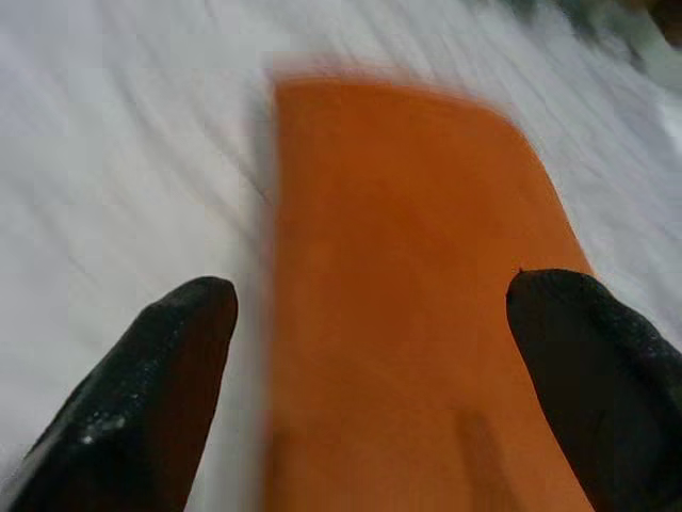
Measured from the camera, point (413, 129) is 27 cm away.
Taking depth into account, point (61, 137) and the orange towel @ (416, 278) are 23 cm apart.
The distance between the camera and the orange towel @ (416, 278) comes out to 20 cm.
